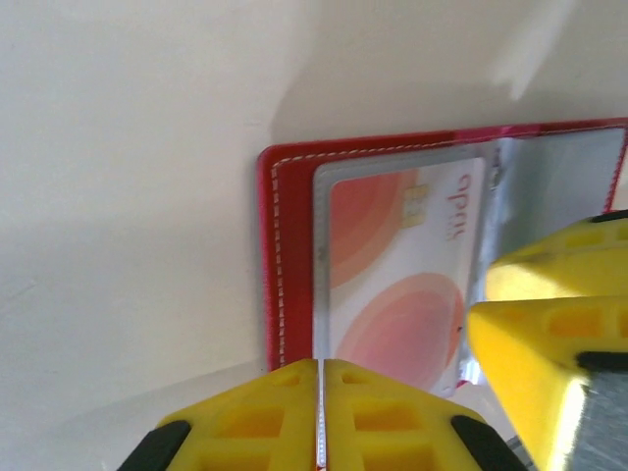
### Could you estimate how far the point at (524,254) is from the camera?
around 0.120m

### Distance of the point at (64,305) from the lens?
around 0.074m

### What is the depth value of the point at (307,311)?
around 0.098m

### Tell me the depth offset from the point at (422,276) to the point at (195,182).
around -0.037m

